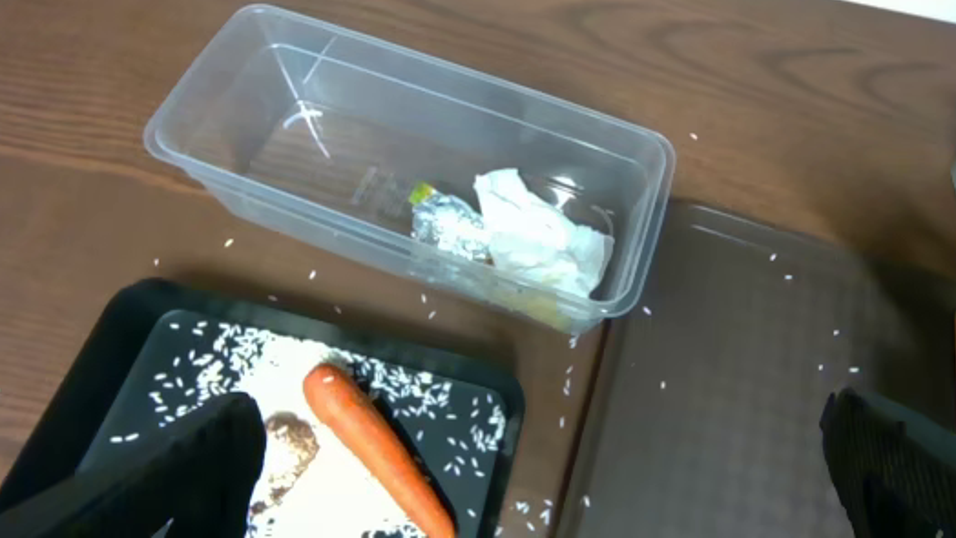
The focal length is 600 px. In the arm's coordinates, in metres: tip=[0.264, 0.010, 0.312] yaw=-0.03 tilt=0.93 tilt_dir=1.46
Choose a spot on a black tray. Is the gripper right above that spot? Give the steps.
Black tray: pixel (101, 409)
Spot straight below the gripper: (487, 488)
Error right in the picture ~ -0.246 m
Error up in the picture ~ 0.041 m
Picture right, in the arm's axes = (cos(yaw), sin(yaw)) = (cos(-0.03), sin(-0.03)) = (1.000, -0.030)
Picture up, in the arm's axes = (-sin(yaw), cos(yaw)) = (0.030, 1.000)
Move = error right * picture right + error up * picture up = -0.246 * (1.000, -0.030) + 0.041 * (0.030, 1.000) = (-0.245, 0.048) m
Goal = tip + move = (0.264, 0.010) + (-0.245, 0.048) = (0.019, 0.058) m
Length of the move = sqrt((-0.245)**2 + 0.048**2) = 0.250 m
Lined up (within 0.02 m)? 0.250 >= 0.02, so no
